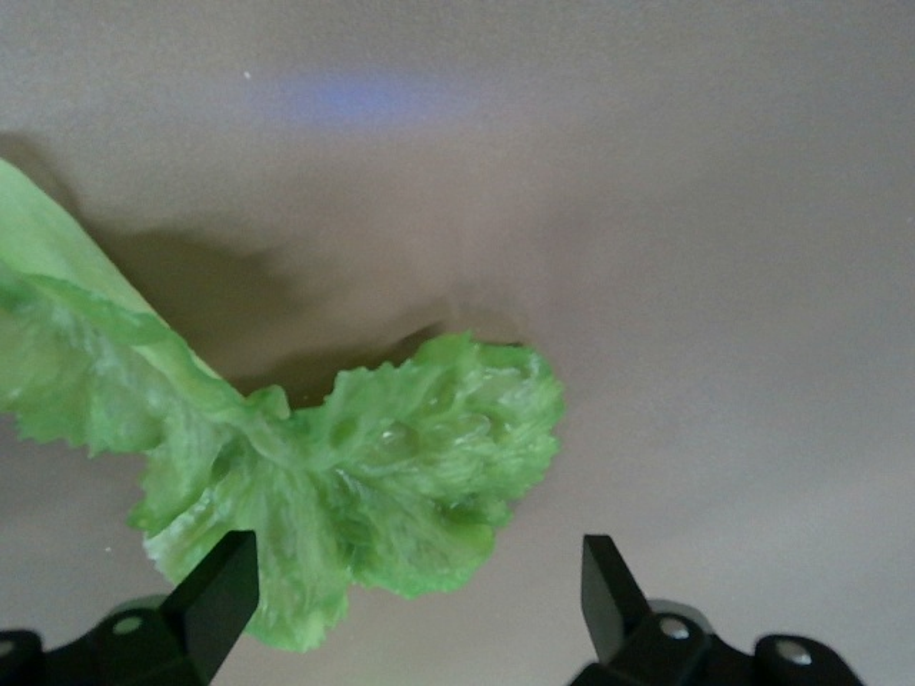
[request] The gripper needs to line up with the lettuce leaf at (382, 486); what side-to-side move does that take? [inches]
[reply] Left 0.5in
